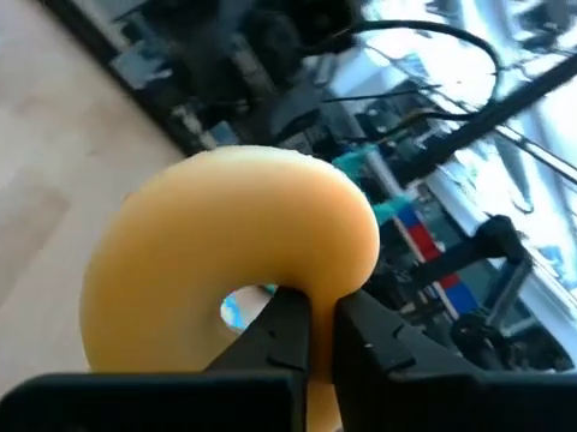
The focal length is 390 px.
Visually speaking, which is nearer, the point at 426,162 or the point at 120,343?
the point at 120,343

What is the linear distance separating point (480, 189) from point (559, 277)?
4.806 ft

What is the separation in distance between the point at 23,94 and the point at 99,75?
175mm

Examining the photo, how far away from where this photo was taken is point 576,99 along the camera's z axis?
4.061 m

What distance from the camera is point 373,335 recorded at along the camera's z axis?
0.232ft

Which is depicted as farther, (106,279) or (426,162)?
(426,162)

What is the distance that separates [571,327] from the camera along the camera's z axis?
4749mm

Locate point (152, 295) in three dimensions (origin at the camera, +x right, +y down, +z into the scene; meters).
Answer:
(-0.032, 0.019, 0.090)

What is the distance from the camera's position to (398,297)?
0.824 m

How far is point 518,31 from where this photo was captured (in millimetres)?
3811

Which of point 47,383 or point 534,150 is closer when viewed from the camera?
point 47,383

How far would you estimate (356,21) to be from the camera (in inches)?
10.19

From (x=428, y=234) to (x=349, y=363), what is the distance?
4.684m

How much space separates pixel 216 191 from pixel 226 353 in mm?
38

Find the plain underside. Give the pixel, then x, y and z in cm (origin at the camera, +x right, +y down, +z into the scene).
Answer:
(233, 258), at (-1.3, 1.0, 9.0)

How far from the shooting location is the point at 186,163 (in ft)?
0.310

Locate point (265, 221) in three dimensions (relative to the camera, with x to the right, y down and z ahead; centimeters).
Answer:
(-0.5, 0.1, 8.9)

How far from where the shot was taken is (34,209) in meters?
0.306
